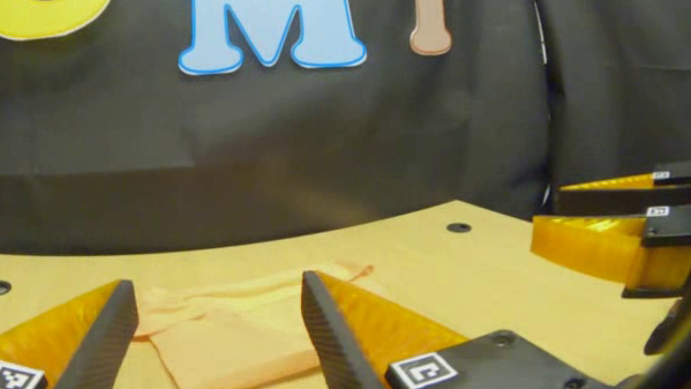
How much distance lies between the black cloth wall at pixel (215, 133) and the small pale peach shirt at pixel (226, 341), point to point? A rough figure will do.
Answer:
42 centimetres
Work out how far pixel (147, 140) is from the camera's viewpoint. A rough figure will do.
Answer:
59 centimetres
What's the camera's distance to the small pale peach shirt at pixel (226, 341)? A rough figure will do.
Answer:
41 centimetres
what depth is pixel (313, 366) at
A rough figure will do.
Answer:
39 centimetres
